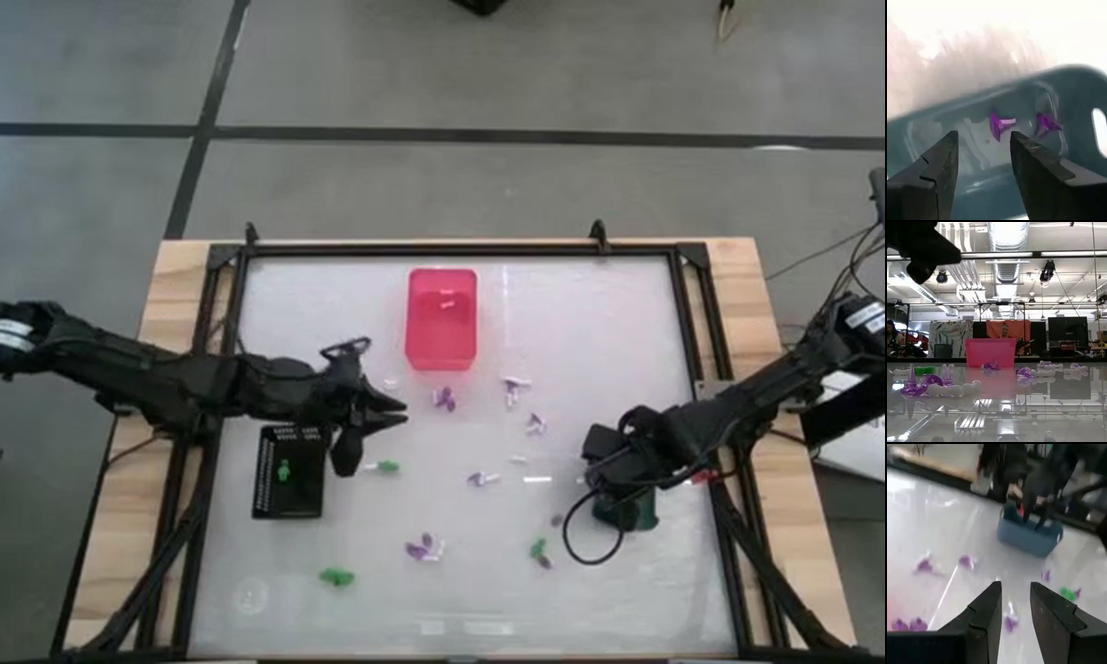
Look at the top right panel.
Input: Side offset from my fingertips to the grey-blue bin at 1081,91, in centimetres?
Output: right: 6.1
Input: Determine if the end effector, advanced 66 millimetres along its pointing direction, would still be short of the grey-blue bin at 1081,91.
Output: No
